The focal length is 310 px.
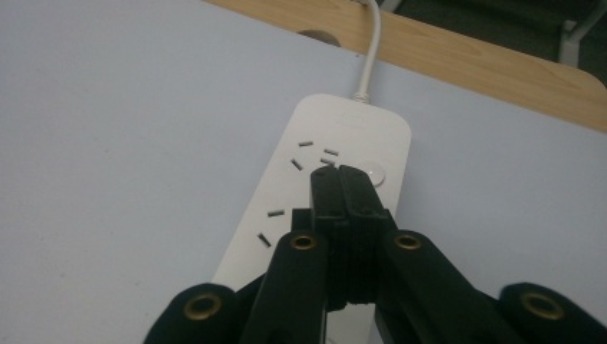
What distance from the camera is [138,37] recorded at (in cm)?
25.3

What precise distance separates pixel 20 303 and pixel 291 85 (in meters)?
0.197

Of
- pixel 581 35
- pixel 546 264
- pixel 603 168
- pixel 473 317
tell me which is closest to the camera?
pixel 473 317

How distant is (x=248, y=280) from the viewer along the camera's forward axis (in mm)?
126

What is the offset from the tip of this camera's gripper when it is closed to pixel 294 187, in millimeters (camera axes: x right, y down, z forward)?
(-13, 1, 38)

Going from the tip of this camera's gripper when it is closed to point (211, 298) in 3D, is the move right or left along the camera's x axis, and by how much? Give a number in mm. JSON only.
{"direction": "left", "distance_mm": 26}

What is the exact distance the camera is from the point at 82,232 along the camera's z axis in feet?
0.552

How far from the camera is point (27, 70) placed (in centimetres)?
23.0

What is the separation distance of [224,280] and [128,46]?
0.709ft

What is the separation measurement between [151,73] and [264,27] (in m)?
0.099

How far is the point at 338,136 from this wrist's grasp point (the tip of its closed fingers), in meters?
0.061

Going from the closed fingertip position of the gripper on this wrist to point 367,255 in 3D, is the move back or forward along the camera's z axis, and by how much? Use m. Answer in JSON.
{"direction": "back", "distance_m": 0.035}

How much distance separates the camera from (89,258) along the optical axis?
0.529ft

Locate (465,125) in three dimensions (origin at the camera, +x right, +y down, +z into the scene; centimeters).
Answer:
(11.3, -3.2, 21.5)

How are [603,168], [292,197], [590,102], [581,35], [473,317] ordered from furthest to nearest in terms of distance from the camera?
1. [581,35]
2. [590,102]
3. [603,168]
4. [292,197]
5. [473,317]

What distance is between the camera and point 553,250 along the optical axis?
0.173 m

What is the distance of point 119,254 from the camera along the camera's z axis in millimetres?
163

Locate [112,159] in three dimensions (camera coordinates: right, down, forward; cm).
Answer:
(-11.9, -0.7, 19.2)

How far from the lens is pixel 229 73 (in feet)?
0.767

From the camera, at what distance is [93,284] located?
155 millimetres

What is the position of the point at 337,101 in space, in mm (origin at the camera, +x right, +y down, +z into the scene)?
(20, -41, 180)

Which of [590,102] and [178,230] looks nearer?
[178,230]

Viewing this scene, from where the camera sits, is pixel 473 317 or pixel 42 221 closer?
pixel 473 317

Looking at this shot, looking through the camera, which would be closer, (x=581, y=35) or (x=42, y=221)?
(x=42, y=221)

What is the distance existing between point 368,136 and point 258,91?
97 mm

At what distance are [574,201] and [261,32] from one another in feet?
0.829

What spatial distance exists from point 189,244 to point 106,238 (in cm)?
4.5
